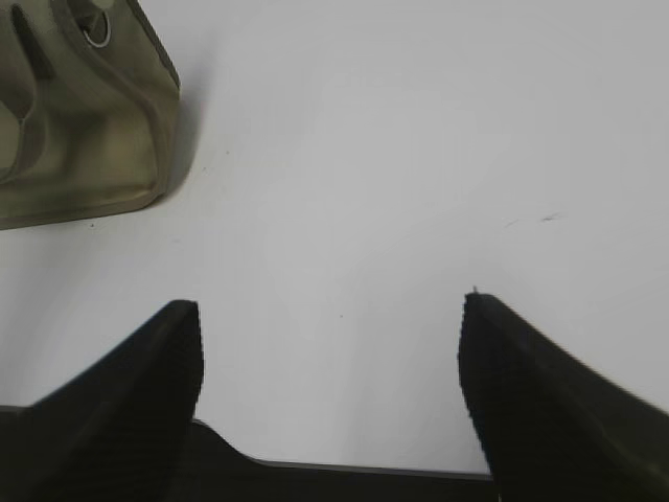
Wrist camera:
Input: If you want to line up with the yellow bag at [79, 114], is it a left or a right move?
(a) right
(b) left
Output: b
